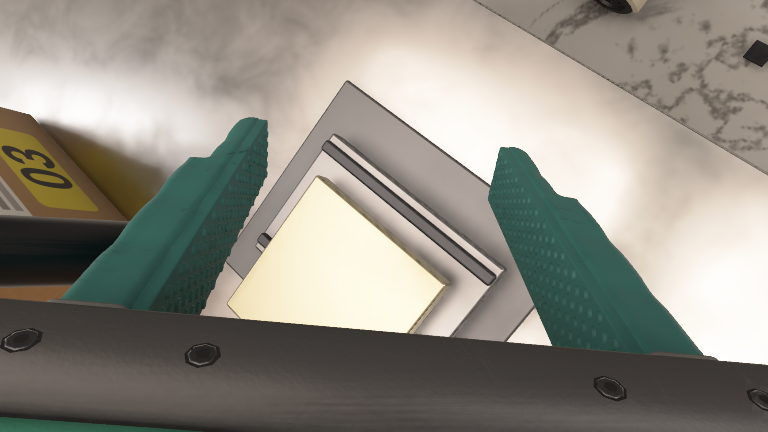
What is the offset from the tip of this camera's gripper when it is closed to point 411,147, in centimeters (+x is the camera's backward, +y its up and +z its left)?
(-12.4, 2.2, -1.9)

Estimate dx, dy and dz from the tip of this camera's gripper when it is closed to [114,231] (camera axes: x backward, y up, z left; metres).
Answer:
(0.066, -0.026, 0.073)

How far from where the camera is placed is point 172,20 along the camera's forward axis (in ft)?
1.40

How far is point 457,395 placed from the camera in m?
0.07

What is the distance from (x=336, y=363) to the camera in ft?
0.24

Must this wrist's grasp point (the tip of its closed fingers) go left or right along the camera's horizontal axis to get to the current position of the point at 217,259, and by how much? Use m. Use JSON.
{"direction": "left", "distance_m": 0.044}

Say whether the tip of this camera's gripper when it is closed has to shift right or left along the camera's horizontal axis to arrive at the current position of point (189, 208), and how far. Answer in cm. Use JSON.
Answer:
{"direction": "left", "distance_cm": 4.8}

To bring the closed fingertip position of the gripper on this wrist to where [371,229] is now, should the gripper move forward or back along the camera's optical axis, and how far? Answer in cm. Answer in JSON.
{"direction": "forward", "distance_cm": 9.1}

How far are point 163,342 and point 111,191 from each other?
0.42 metres

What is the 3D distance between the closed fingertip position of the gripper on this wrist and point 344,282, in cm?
11.5

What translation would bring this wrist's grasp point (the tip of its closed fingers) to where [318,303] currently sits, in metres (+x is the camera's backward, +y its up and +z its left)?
(-0.100, -0.075, 0.038)

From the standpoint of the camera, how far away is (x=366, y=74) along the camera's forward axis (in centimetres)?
35.6

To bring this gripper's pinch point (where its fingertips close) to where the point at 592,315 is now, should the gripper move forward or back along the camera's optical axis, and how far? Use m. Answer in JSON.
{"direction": "back", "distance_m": 0.091}

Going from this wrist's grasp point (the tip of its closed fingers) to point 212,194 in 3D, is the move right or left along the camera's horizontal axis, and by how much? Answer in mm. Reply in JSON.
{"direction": "left", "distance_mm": 45}

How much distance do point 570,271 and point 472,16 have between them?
0.25 metres

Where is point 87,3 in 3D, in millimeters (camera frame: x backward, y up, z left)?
(-466, 193, 269)

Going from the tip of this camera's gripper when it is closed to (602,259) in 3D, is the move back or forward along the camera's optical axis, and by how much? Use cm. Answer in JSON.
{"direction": "back", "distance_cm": 7.7}

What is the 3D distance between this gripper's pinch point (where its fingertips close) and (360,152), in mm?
126

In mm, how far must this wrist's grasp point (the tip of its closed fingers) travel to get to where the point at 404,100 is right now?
148

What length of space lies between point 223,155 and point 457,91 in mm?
206
